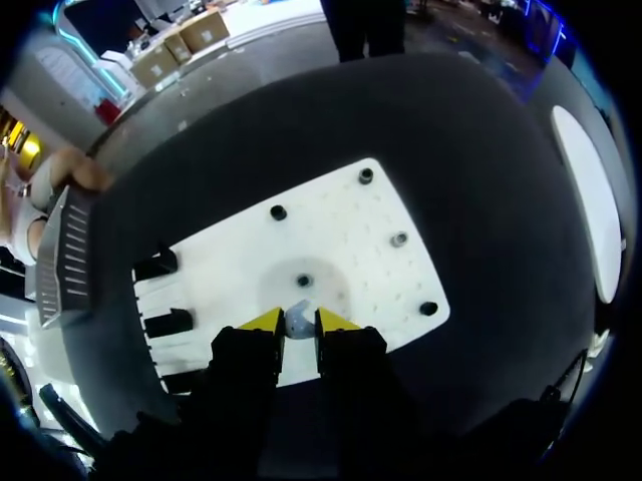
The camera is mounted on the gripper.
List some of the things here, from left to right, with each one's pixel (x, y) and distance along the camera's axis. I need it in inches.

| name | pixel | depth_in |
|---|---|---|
| small black cylinder | [278, 212] | 6.7 |
| white plastic board | [344, 242] | 6.4 |
| small black cylinder | [430, 308] | 5.2 |

